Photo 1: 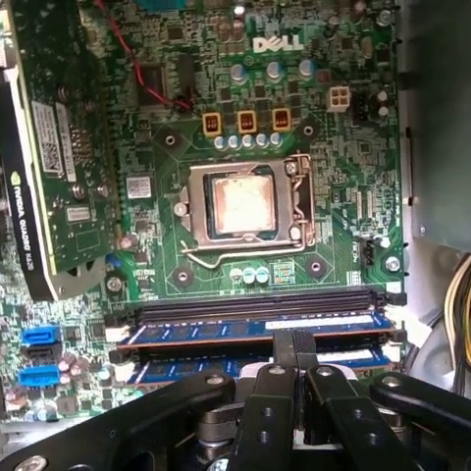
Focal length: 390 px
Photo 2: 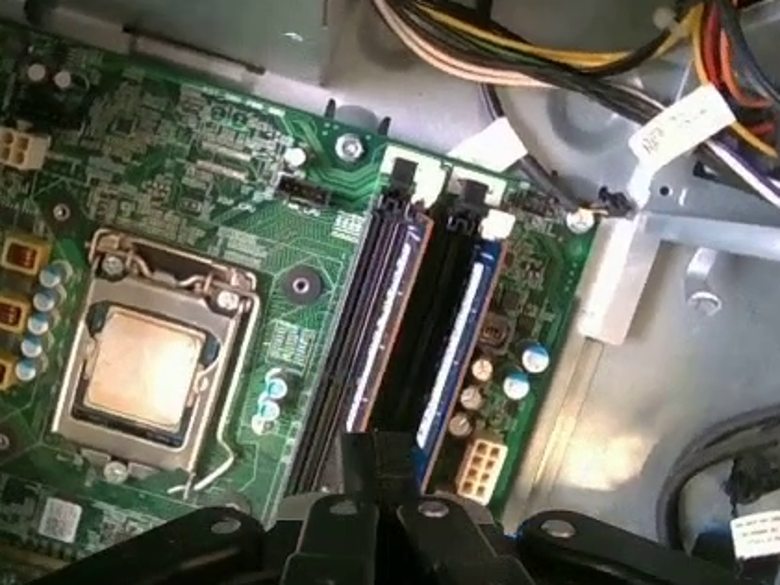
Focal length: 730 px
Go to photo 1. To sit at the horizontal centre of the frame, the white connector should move left.
